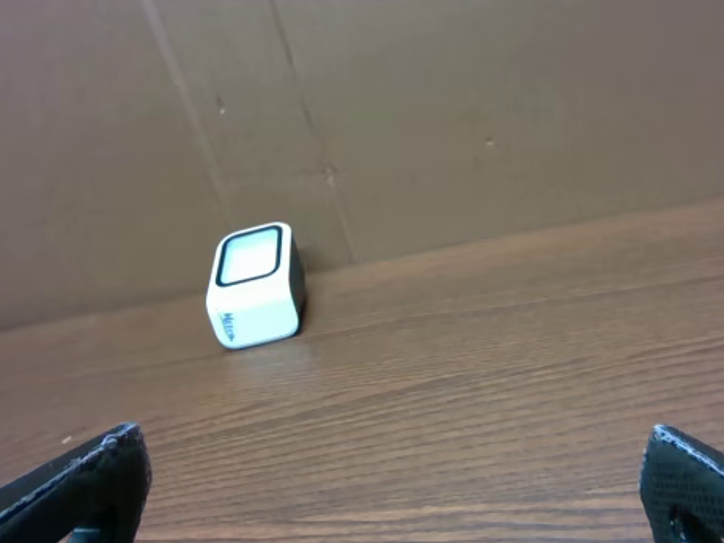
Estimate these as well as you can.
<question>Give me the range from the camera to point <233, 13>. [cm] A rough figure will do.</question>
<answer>Around 56 centimetres.</answer>
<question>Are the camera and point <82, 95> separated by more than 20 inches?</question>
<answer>Yep.</answer>
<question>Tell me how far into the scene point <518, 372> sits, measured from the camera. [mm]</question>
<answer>Around 388 millimetres.</answer>
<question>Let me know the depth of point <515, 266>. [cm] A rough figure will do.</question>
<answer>Around 54 centimetres.</answer>
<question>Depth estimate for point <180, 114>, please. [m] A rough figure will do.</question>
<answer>Around 0.62 metres.</answer>
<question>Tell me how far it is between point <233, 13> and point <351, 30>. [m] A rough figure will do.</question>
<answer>Around 0.13 metres.</answer>
